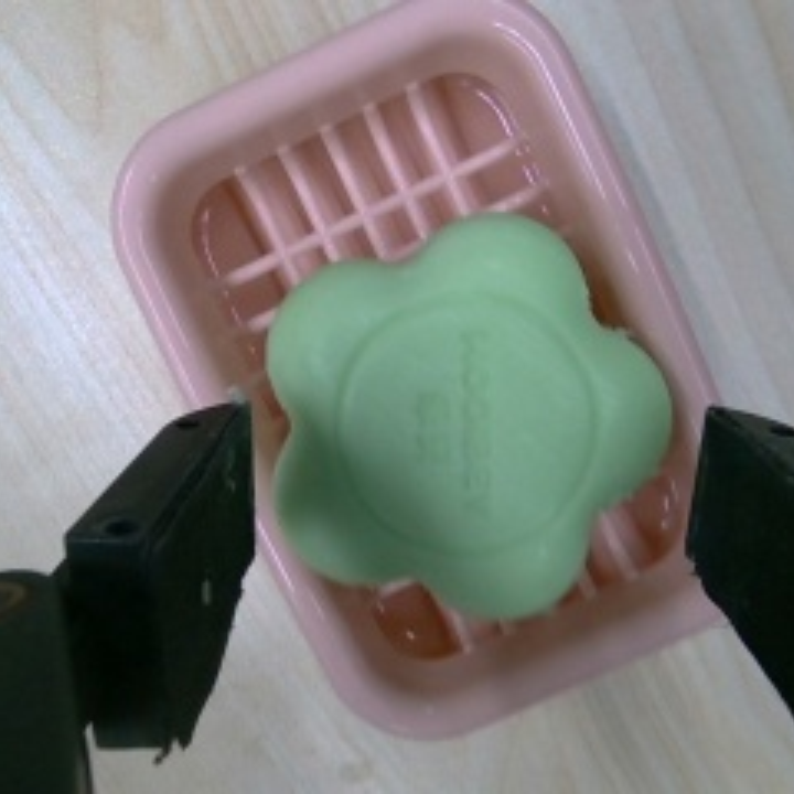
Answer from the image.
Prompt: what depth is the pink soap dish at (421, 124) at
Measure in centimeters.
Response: 13.7 centimeters.

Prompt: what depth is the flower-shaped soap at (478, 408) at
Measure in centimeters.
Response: 10.6 centimeters.

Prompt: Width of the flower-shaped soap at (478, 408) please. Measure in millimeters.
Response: 59 millimeters.

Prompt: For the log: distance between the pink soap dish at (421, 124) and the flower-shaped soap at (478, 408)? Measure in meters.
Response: 0.062 meters.

